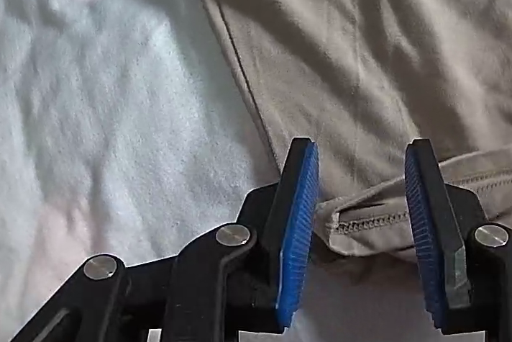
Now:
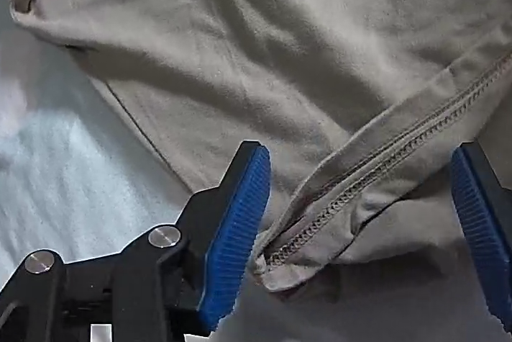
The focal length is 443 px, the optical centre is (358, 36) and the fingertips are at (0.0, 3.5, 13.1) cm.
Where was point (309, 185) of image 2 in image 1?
[391, 183]
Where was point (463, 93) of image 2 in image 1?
out of view
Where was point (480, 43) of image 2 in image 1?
out of view
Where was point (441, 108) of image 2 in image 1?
out of view
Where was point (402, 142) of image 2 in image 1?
[478, 183]
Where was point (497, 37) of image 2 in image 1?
out of view
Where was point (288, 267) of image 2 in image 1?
[348, 239]
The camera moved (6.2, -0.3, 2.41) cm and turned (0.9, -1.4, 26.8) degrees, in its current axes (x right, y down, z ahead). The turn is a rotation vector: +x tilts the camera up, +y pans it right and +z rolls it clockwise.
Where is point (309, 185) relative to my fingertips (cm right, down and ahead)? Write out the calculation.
Same point in image 1: (391, 183)
Lens distortion: small
Without the rotation = (391, 183) rotated by (-0.9, 1.4, -26.8) degrees = (467, 158)
Parallax in x = 467 - 309 = 158 px
Pixels from centre = 467 - 358 = 109 px
Depth = (focal length * move right - pixels from centre * move ahead) / parallax = (443 * 6.2 - 109 * 2.41) / 158 = (2746.6 - 262.69) / 158 = 2483.91 / 158 = 15.7 cm
Right of the camera: about -1.8 cm
Down from the camera: about 5.6 cm
From the fingertips = (right, down, depth) - fingertips = (-1.8, 5.6, 15.7) - (0.0, 3.5, 13.1) = (-1.8, 2.1, 2.6) cm
Between the fingers? no
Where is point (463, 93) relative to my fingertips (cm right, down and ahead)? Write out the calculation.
Same point in image 1: out of view, so can't triangulate
Depth: about 15.7 cm
Right of the camera = (x - centre x) * depth / focal length = (463 - 358) * 15.7 / 443 = 3.7 cm
Down from the camera = (y - centre y) * depth / focal length = (93 - 36) * 15.7 / 443 = 2.0 cm
From the fingertips = (right, down, depth) - fingertips = (3.7, 2.0, 15.7) - (0.0, 3.5, 13.1) = (3.7, -1.5, 2.6) cm
Between the fingers? no
